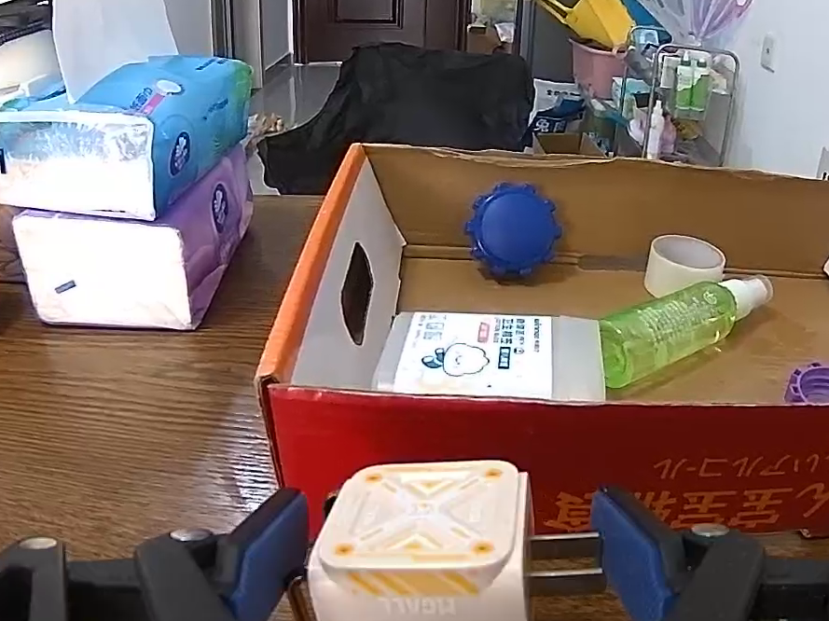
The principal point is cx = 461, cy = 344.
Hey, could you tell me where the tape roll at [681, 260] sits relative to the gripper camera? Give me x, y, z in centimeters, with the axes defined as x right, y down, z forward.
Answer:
13.6, -4.1, 40.2
